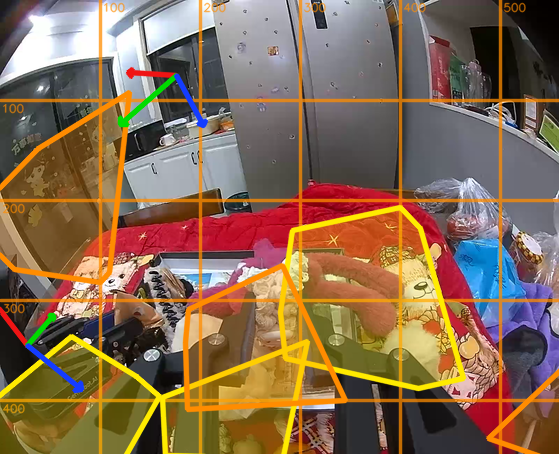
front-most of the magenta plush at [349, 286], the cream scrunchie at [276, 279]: the cream scrunchie
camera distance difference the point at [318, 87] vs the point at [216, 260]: 51.4 cm
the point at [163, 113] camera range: 174.7 cm
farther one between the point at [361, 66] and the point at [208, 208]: the point at [361, 66]
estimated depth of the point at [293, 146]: 108.1 cm
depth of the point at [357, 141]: 100.1 cm
